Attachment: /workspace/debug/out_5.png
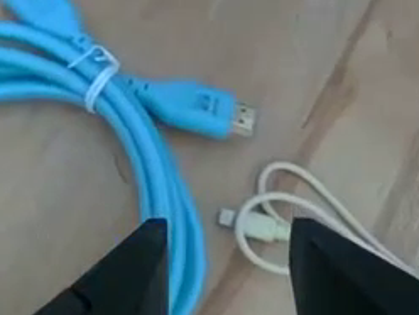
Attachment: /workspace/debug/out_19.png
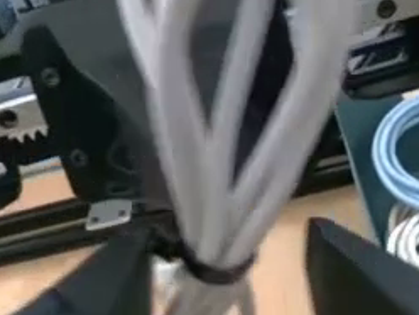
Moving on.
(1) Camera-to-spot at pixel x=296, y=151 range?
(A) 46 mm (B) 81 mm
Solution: (B) 81 mm
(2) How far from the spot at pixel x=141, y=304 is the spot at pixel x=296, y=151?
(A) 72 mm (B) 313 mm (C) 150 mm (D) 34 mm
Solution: (D) 34 mm
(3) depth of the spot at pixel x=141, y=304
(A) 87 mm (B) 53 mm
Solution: (A) 87 mm
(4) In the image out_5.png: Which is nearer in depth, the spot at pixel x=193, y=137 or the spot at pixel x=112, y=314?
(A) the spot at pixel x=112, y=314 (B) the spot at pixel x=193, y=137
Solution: (A) the spot at pixel x=112, y=314
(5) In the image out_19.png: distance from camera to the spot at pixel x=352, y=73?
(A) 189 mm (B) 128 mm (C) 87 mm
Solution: (A) 189 mm
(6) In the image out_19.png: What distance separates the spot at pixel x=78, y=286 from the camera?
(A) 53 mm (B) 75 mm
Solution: (B) 75 mm
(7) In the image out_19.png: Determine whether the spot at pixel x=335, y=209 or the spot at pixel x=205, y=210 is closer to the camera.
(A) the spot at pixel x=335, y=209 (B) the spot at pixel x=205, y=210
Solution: (B) the spot at pixel x=205, y=210
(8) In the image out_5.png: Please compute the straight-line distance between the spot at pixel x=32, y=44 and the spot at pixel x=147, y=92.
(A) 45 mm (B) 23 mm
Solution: (A) 45 mm
